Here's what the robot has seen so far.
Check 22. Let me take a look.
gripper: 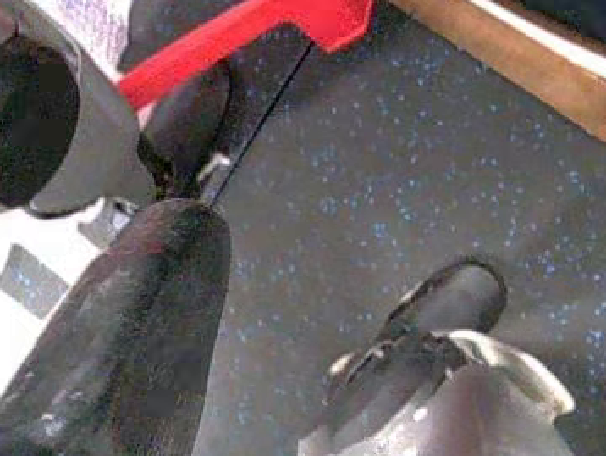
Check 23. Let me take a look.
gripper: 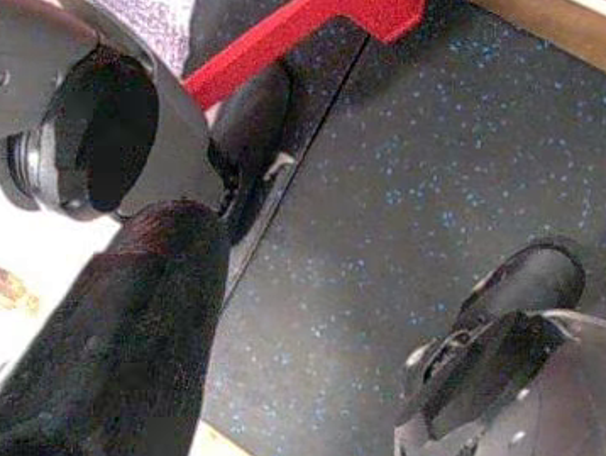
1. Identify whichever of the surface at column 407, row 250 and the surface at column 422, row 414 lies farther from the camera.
The surface at column 407, row 250 is the farther one.
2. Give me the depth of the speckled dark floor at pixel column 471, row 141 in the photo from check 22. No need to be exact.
Roughly 24 inches from the viewpoint.
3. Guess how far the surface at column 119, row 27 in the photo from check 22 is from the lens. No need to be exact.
That's 26 inches.
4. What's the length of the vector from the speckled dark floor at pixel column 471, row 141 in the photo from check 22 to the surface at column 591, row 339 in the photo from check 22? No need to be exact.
It comes to 8 inches.
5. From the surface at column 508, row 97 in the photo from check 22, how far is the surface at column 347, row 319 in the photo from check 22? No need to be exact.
About 10 inches, straight-line.
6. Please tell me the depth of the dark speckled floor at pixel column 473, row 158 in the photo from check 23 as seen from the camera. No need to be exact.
24 inches, roughly.
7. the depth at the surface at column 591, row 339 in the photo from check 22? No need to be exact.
Maybe 23 inches.
